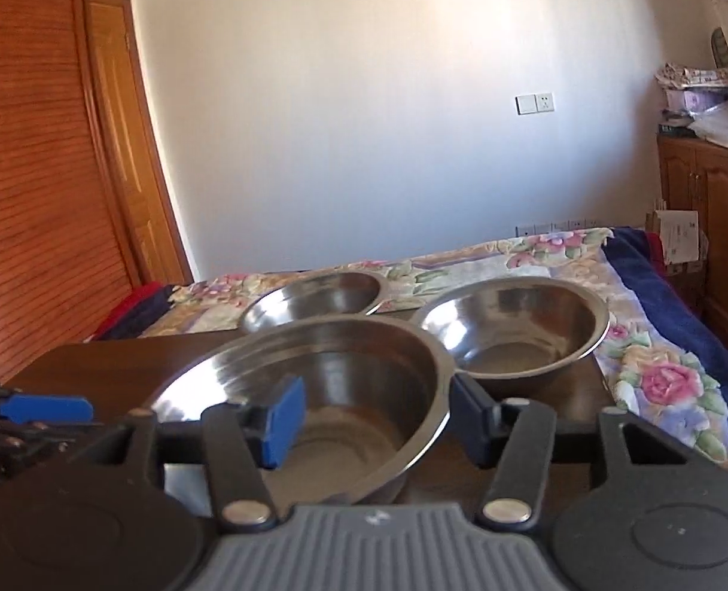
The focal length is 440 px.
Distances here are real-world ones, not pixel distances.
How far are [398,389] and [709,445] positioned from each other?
0.50 m

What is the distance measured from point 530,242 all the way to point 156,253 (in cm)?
183.9

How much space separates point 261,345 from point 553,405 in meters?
0.18

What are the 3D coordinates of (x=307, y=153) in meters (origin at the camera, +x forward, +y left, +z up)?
(2.052, 0.278, 0.683)

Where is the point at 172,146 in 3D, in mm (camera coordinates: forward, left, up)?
(2186, 1065, 812)

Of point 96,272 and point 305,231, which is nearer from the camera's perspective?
point 96,272

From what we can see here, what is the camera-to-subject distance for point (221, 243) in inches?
92.18

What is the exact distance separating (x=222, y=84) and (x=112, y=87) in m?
0.60

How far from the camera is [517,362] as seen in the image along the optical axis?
28.6 centimetres

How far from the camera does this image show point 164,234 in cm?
222.3

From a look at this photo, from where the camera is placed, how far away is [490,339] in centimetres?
30.6

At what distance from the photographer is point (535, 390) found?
244 millimetres

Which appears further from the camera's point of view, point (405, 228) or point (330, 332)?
point (405, 228)

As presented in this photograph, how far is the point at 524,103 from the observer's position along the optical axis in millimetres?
1743

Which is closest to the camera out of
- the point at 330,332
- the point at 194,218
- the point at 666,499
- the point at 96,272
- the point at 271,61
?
the point at 666,499

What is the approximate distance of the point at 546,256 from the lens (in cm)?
113.9

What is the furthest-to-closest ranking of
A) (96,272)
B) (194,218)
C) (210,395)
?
(194,218)
(96,272)
(210,395)

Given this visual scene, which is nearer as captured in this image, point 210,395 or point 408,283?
point 210,395

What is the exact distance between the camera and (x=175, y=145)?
2.18m

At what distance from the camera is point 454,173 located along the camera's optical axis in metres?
1.94

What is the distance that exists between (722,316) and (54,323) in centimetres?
220.9

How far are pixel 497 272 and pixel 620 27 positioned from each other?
1.44 meters

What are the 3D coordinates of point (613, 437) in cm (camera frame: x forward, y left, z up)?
(7.1, -4.7, -2.7)
